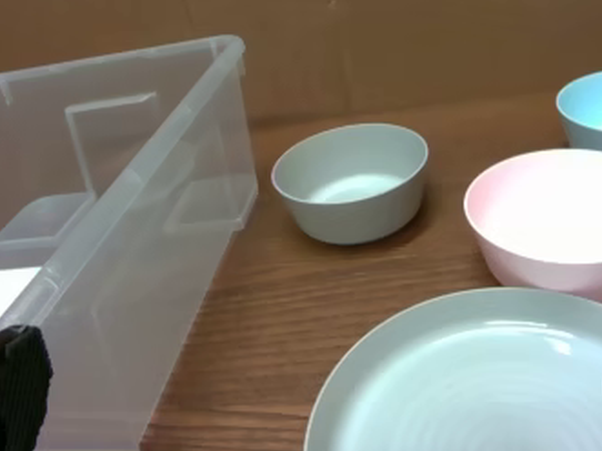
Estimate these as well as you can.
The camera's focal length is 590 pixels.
Hey, how wide's the white bowl at pixel (348, 175) (mm)?
Answer:
117 mm
Do you think the grey plate at pixel (464, 391) or the white bowl at pixel (348, 175) is closer to the camera?
Answer:
the grey plate
